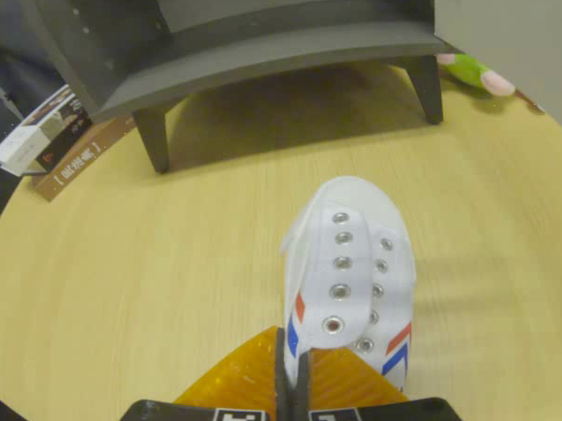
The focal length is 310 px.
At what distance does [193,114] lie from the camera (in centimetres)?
44.6

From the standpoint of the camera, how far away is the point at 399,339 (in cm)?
13.2

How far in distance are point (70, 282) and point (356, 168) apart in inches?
13.42

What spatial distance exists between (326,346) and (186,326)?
0.139m

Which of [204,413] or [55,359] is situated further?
[55,359]

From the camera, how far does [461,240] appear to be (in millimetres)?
216

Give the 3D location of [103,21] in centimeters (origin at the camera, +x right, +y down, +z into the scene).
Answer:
(-20.8, -25.6, 24.5)

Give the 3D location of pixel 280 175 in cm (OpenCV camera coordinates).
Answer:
(-0.1, -4.1, 30.9)

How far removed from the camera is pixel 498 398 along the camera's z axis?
0.125 meters

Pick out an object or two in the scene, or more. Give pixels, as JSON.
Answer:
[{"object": "white shoe", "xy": [350, 275]}, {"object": "grey shoe cabinet", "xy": [257, 45]}]

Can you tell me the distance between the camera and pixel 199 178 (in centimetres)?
33.8

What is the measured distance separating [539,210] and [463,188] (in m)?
0.084

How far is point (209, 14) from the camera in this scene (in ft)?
1.340

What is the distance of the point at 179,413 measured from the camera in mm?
67

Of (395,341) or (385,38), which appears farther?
(385,38)

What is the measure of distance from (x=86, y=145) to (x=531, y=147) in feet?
2.108

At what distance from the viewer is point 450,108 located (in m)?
0.330

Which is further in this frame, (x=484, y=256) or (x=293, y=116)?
(x=293, y=116)
